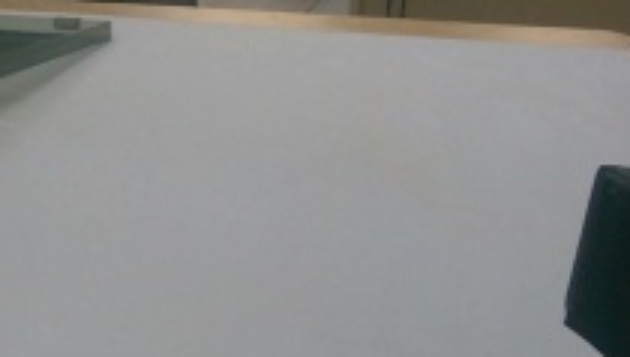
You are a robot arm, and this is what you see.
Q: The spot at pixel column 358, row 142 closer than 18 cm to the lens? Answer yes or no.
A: No
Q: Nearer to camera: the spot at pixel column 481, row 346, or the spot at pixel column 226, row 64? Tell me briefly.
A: The spot at pixel column 481, row 346 is nearer.
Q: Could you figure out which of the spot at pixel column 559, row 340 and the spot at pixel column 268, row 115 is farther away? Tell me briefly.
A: The spot at pixel column 268, row 115 lies farther out.
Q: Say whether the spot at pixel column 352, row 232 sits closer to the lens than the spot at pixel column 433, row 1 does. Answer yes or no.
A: Yes
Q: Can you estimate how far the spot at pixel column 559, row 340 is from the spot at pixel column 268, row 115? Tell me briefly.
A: About 18.9 cm.
